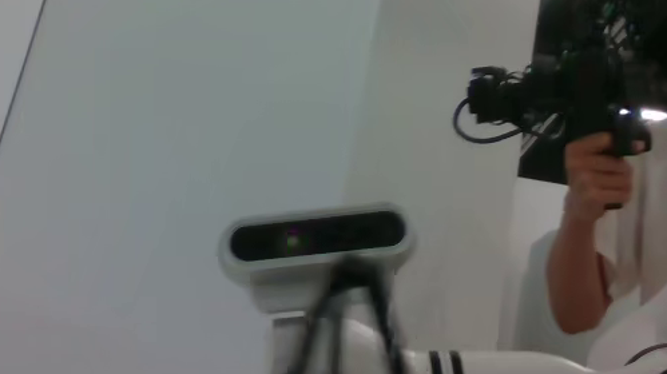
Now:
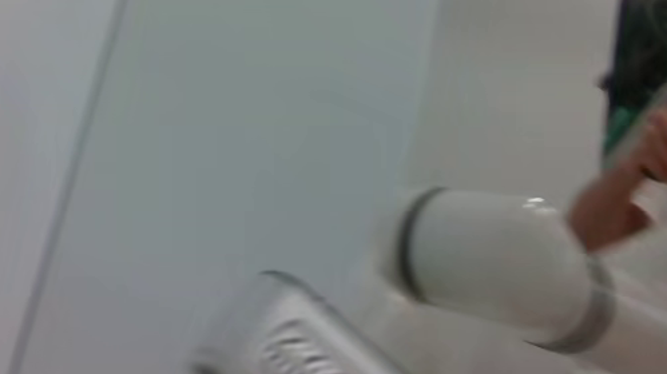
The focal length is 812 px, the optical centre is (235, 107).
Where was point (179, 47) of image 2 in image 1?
[98, 44]
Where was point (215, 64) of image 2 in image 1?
[138, 64]
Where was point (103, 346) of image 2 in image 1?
out of view
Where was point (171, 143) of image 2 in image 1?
[89, 149]
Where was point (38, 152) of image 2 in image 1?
out of view
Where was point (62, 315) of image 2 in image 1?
out of view
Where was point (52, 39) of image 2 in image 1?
out of view
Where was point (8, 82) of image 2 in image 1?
out of view
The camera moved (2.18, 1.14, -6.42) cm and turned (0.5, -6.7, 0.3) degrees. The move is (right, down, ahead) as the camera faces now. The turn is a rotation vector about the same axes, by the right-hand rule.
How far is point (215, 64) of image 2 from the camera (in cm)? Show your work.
In image 1: (138, 64)
Lens distortion: small
Without the rotation = (138, 64) rotated by (-0.5, 6.7, -0.3) degrees = (233, 72)
Shift in x = 233 - 215 = 18 px
Pixels from centre = 233 - 235 = -2 px
Depth = (focal length · move right - pixels from centre · move ahead) / shift = (812 · 2.18 - (-2) · (-6.42)) / 18 = (1770.16 - 12.84) / 18 = 1757.32 / 18 = 97.6 cm
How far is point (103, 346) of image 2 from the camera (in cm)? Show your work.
In image 1: out of view, so can't triangulate
Depth by eye ≈ 88.3 cm
